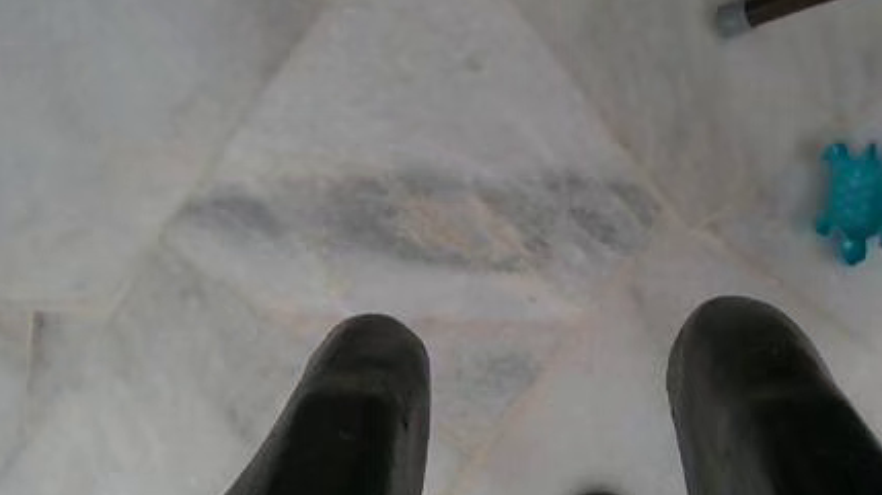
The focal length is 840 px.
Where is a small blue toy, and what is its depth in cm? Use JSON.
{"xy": [864, 183], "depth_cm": 61.8}
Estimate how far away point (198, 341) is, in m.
0.672
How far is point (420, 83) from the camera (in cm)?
66.6
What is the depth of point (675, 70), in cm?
65.0
